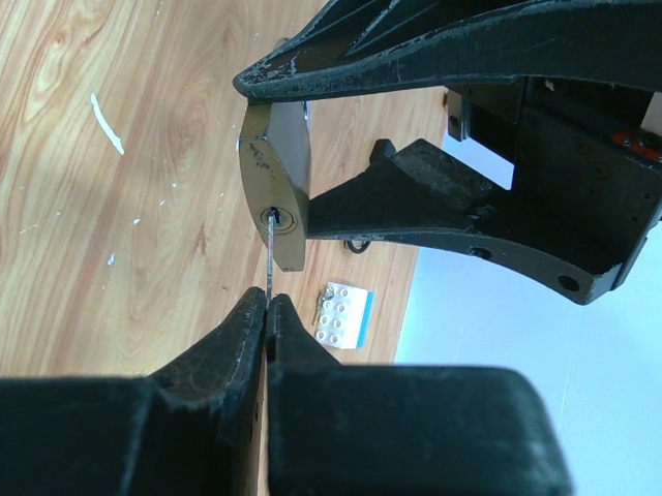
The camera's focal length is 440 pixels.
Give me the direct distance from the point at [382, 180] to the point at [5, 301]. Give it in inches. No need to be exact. 7 inches.
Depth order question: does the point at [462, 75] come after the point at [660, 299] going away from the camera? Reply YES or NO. NO.
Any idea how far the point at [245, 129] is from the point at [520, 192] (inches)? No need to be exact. 4 inches.
